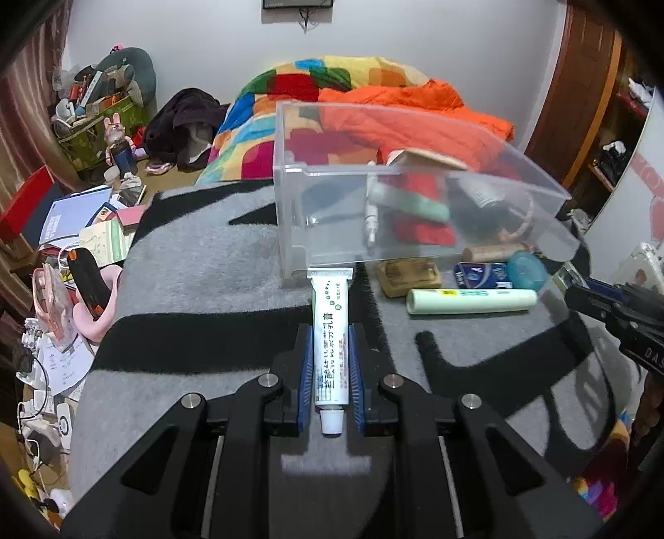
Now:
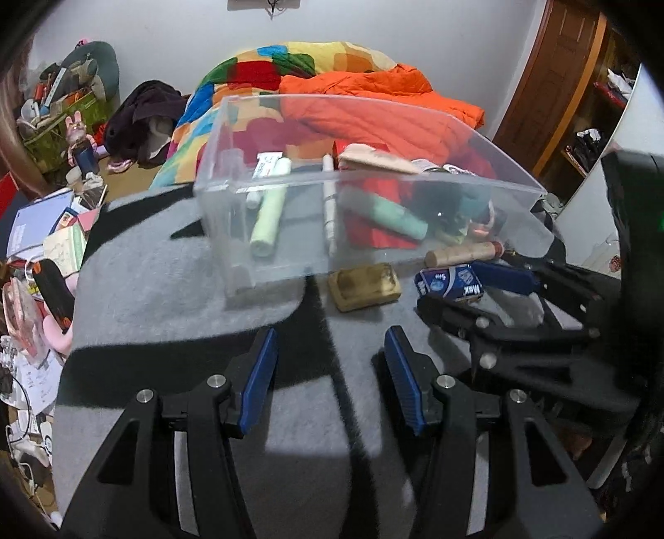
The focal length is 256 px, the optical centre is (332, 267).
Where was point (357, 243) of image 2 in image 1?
[402, 237]
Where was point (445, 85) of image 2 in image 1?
[475, 101]
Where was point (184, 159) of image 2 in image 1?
[228, 163]
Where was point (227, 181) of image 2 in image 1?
[301, 165]
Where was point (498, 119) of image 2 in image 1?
[527, 134]
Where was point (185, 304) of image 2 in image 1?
[242, 282]
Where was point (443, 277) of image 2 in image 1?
[479, 270]
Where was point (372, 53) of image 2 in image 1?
[405, 68]
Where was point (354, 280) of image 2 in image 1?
[400, 270]
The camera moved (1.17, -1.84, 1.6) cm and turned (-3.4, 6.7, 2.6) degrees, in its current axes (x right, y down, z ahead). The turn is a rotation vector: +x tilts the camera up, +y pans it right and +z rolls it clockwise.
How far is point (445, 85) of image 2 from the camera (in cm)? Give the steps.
In image 1: (475, 101)
Lens distortion: too large to triangulate
Depth by eye ~ 146.1 cm
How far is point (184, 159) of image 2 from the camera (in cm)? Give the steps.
In image 1: (228, 163)
Lens distortion: too large to triangulate
Depth by eye ~ 36.4 cm
